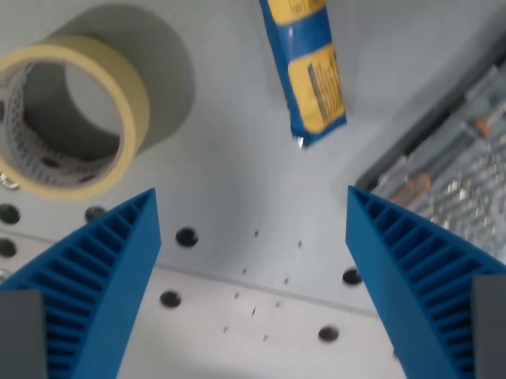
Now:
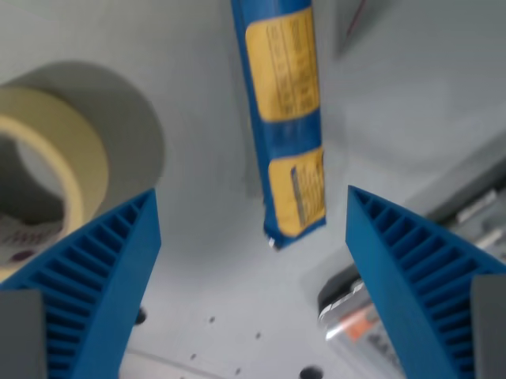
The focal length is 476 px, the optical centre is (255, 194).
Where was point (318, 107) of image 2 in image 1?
[324, 5]
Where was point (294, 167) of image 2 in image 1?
[310, 65]
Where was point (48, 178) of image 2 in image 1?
[98, 116]
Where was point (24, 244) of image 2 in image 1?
[86, 172]
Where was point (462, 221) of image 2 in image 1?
[470, 99]
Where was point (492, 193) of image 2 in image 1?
[494, 69]
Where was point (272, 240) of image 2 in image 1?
[300, 138]
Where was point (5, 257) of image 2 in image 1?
[73, 182]
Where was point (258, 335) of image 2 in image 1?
[299, 244]
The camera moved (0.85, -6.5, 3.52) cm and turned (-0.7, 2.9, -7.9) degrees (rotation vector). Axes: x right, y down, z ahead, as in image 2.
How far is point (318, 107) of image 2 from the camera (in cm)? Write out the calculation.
Same point in image 1: (324, 5)
Lens distortion: small
With the camera's turn undone = (324, 5) rotated by (0.7, -2.9, 7.9) degrees = (325, 9)
Shift in y = 9 − 107 = -98 px
Pixels from centre = 9 − 194 = -185 px
Depth = (focal length × move down − pixels from centre × move ahead) ÷ shift = (476 × (-6.5) − (-185) × 3.52) ÷ (-98) = (-3094 − (-651.2)) ÷ (-98) = -2442.8 ÷ (-98) = 24.9 cm
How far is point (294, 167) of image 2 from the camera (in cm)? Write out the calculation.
Same point in image 1: (310, 65)
Lens distortion: small
With the camera's turn undone = (310, 65) rotated by (0.7, -2.9, 7.9) degrees = (303, 67)
Shift in y = 67 − 167 = -100 px
Pixels from centre = 67 − 194 = -127 px
Depth = (focal length × move down − pixels from centre × move ahead) ÷ shift = (476 × (-6.5) − (-127) × 3.52) ÷ (-100) = (-3094 − (-447.04)) ÷ (-100) = -2646.96 ÷ (-100) = 26.5 cm
